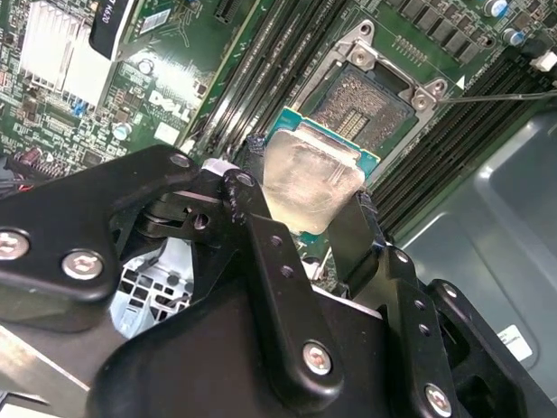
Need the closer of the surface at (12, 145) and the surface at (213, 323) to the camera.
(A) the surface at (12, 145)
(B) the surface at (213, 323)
(B) the surface at (213, 323)
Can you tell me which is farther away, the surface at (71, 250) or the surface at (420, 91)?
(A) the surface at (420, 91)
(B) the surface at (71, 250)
(A) the surface at (420, 91)
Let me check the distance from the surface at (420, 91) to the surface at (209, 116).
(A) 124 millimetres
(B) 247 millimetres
(A) 124 millimetres
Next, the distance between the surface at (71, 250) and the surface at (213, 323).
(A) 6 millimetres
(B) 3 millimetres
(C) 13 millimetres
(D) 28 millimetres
(D) 28 millimetres
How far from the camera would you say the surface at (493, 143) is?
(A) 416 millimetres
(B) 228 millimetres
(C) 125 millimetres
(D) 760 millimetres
(B) 228 millimetres
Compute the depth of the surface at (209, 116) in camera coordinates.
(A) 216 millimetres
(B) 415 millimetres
(A) 216 millimetres
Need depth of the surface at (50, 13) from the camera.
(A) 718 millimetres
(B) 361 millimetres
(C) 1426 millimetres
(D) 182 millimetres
(D) 182 millimetres
